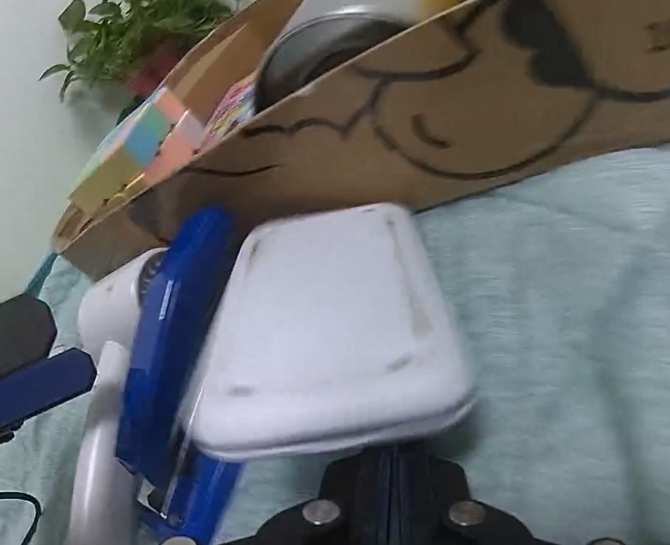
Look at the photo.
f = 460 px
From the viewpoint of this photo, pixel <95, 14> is 84 cm away.
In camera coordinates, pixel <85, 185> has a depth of 22 cm.
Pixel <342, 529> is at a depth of 7 cm.
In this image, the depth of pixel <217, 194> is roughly 20 cm.
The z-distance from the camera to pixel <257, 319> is 13 cm.
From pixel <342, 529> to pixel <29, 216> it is 99 cm.
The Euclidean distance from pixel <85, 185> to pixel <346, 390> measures 20 cm.
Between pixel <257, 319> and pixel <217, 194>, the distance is 9 cm.
